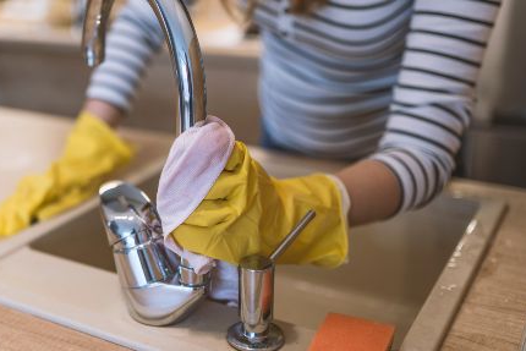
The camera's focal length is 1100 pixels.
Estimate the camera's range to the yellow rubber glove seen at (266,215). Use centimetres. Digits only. 127.8
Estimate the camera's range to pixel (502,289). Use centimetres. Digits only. 136.5
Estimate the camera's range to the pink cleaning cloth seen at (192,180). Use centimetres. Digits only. 119.1
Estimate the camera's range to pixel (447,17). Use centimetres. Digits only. 146.4
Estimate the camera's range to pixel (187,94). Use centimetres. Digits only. 118.2
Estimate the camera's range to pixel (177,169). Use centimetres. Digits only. 118.3
